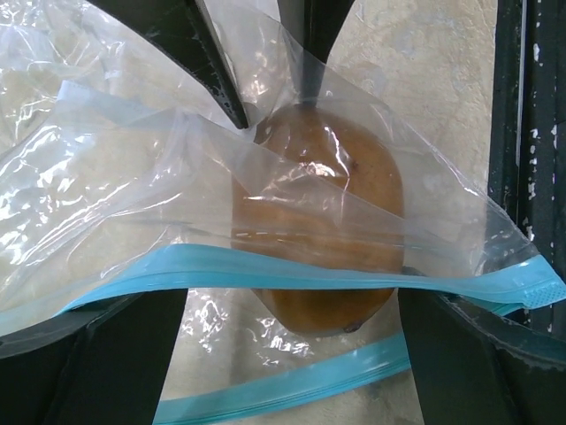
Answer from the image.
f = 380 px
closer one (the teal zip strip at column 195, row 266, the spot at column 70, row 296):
The teal zip strip at column 195, row 266
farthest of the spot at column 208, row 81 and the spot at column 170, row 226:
The spot at column 170, row 226
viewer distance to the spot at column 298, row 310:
0.13 meters
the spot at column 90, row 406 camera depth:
0.09 meters
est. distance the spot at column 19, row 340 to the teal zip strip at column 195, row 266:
0.04 meters
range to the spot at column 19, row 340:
0.08 meters
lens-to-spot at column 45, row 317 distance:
0.19 meters
